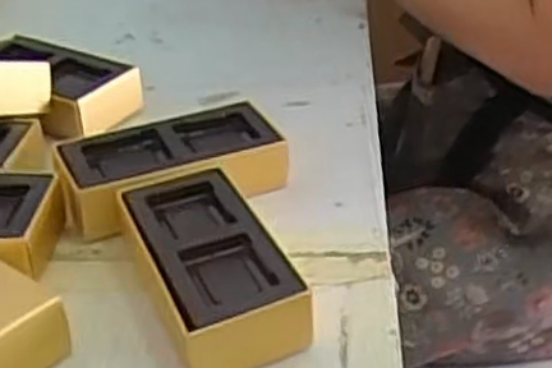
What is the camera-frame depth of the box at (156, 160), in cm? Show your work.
Edges: (65, 200), (285, 138)
Real size parallel to the image plane: about 12.6 cm
Apparent size = sqrt((285 - 65)^2 + (200 - 138)^2) = 229 px
Focal length: about 890 px
Depth = focal length * real size / apparent size = 890 * 12.6 / 229 = 49.0 cm
